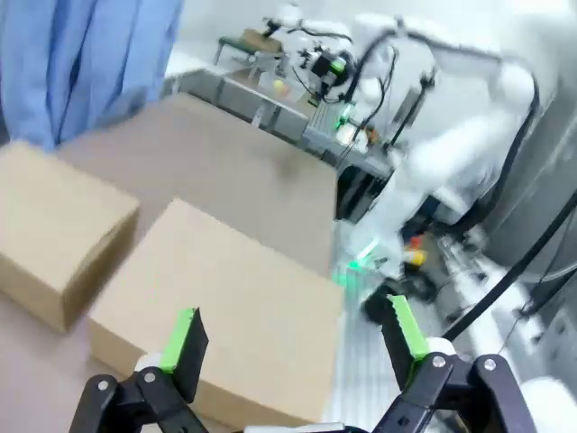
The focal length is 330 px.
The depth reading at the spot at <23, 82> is 37.7 cm.
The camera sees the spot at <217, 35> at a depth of 298.1 cm.
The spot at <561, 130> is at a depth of 229.7 cm.
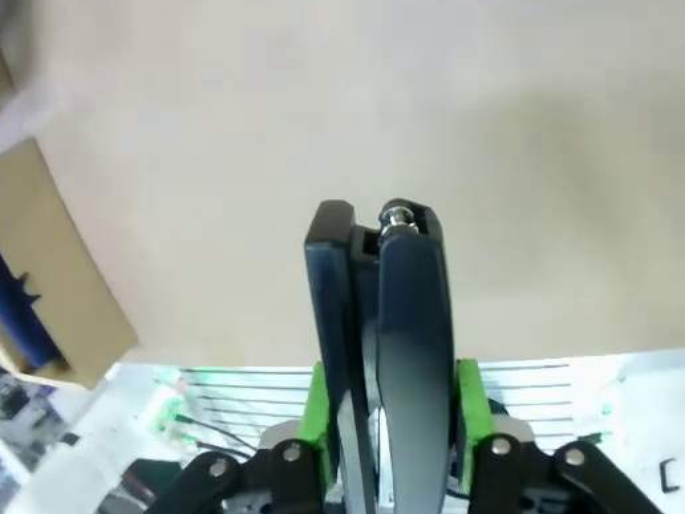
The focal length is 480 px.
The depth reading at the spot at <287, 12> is 25.0 cm.
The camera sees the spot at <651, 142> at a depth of 21.3 cm.
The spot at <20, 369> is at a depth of 49.6 cm.
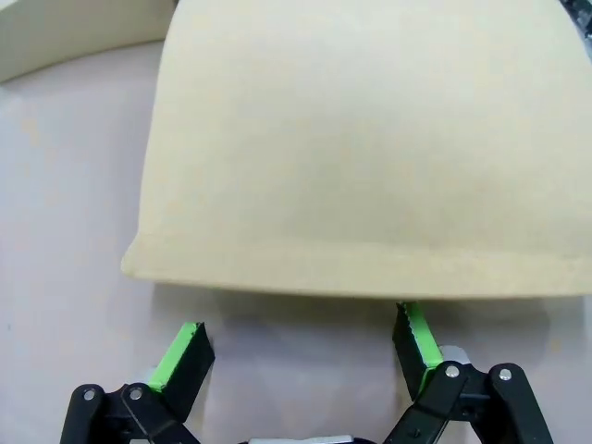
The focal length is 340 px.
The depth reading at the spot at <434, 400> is 7.8 cm.
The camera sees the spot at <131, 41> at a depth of 22.2 cm.
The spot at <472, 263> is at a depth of 11.4 cm.
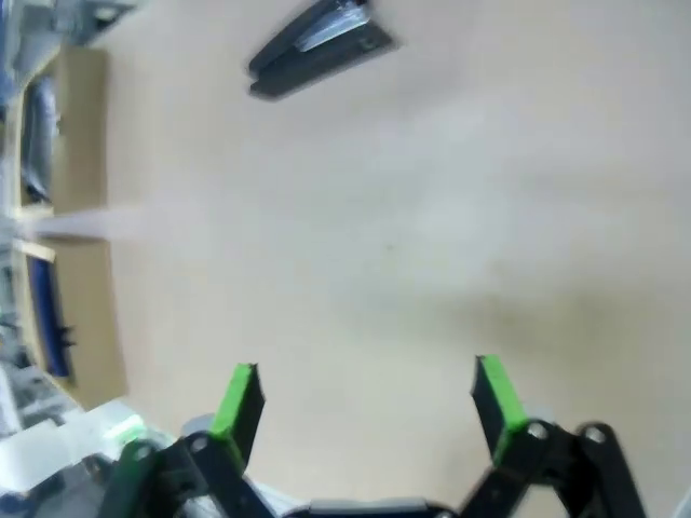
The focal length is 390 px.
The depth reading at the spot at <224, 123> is 34.3 cm.
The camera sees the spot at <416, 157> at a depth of 26.7 cm.
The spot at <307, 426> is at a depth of 35.4 cm.
